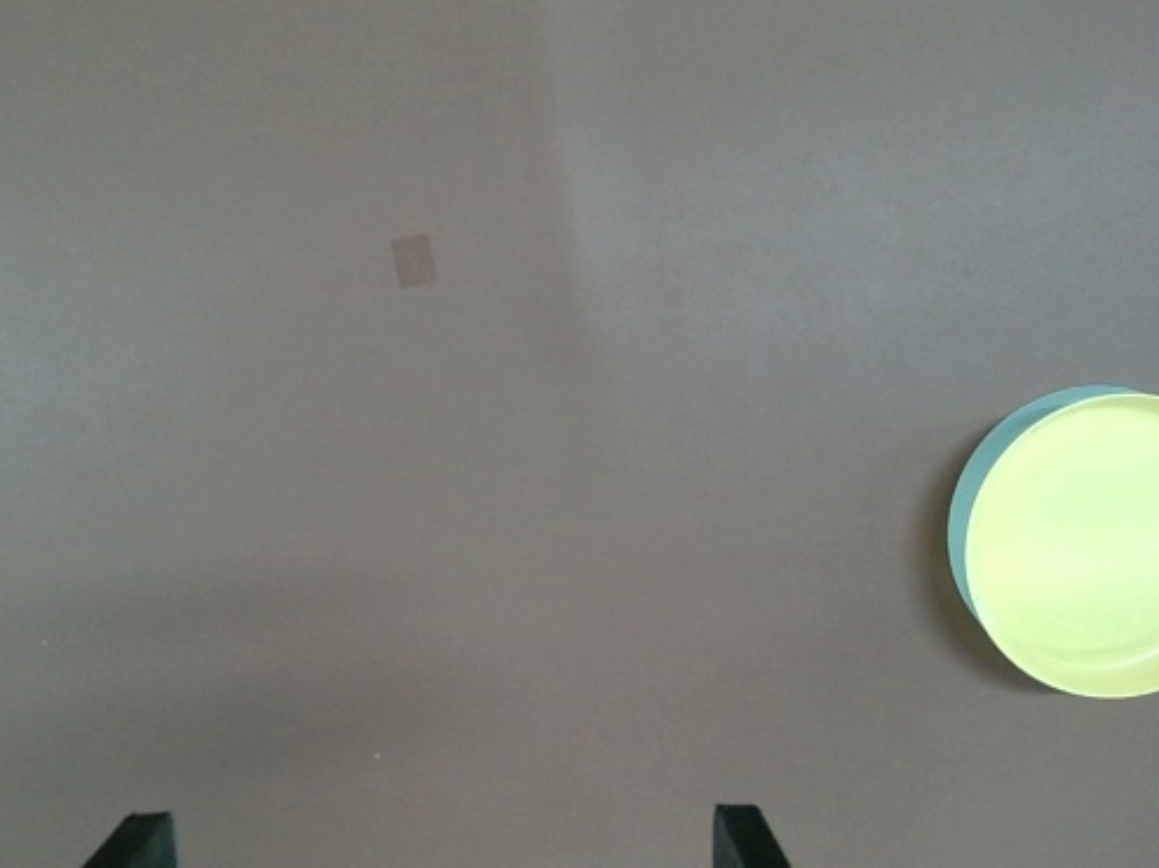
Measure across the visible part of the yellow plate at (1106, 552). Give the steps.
Real size: about 18.8 cm
Opposite edges: (1107, 395), (1107, 695)
Apparent size = 695 - 395 = 300 px
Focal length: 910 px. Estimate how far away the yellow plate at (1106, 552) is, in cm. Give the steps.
Distance from the camera = focal length * real size / apparent size = 910 * 18.8 / 300 = 57.0 cm
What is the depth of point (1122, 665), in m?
0.572
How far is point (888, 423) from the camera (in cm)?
56.9
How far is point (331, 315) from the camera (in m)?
0.566
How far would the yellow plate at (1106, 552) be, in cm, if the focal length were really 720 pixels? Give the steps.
Distance from the camera = focal length * real size / apparent size = 720 * 18.8 / 300 = 45.1 cm
